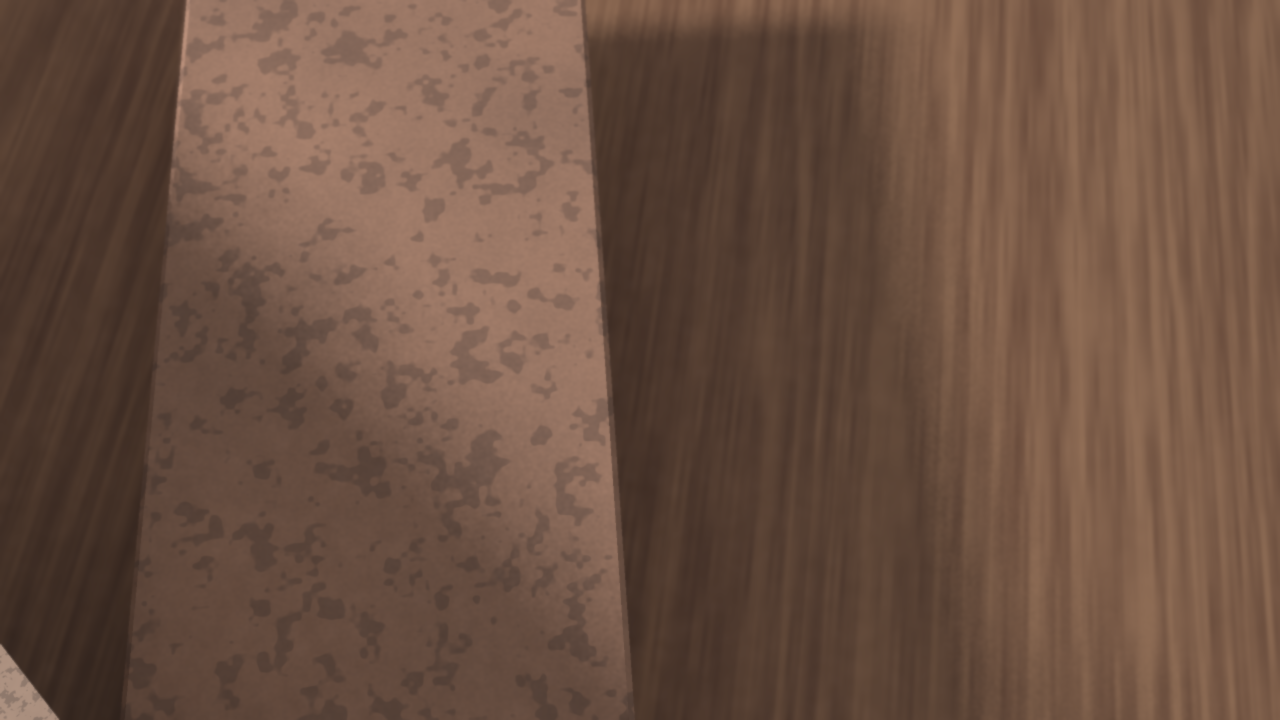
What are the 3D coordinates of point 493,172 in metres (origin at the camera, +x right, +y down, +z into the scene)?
(-0.023, -0.029, 0.274)

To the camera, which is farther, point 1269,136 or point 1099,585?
point 1269,136

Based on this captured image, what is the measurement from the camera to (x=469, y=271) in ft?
0.867

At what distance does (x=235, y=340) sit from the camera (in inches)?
10.13

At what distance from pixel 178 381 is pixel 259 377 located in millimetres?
12

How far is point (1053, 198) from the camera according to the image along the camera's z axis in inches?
12.25

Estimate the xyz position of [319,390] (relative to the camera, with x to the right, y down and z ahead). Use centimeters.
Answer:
(-4.6, 0.4, 25.3)

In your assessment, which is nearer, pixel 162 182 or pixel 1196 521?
pixel 1196 521

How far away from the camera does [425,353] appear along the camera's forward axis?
10.10 inches

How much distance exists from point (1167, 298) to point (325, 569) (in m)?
0.152

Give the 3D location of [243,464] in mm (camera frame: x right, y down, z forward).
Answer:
(-56, 15, 246)

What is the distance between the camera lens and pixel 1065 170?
31.5cm

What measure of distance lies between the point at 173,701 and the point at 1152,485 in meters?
0.154

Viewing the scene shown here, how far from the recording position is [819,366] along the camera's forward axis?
29.2 centimetres

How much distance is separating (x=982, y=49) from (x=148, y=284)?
15.8 cm

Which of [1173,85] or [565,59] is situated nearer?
[565,59]

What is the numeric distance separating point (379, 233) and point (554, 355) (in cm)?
3.5

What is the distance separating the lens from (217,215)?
269 mm

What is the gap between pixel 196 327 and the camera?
258mm

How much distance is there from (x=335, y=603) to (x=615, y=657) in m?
0.038

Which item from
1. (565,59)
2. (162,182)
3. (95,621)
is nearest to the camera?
(95,621)

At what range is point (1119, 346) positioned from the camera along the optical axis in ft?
0.968

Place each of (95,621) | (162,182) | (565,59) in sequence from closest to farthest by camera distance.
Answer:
1. (95,621)
2. (565,59)
3. (162,182)
